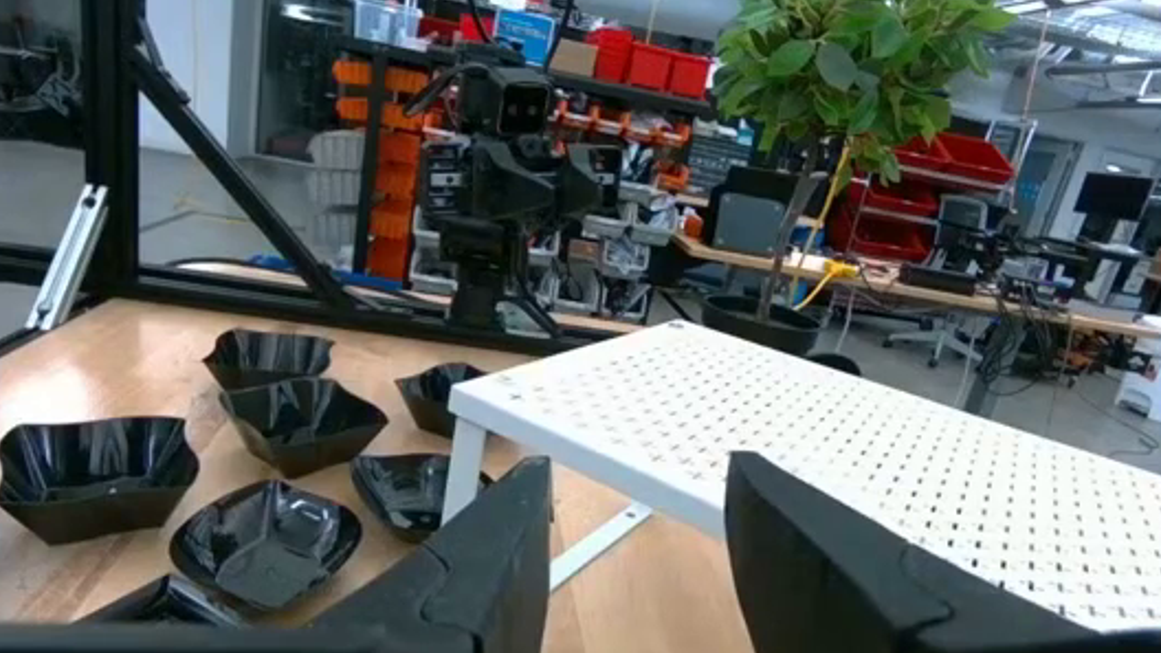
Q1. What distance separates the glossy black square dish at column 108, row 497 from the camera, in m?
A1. approx. 0.350 meters

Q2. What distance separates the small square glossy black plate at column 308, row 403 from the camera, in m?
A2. approx. 0.504 meters

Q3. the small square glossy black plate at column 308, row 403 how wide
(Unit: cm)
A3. approx. 9.0 centimeters

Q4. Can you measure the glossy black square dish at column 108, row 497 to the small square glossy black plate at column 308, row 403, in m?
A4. approx. 0.165 meters

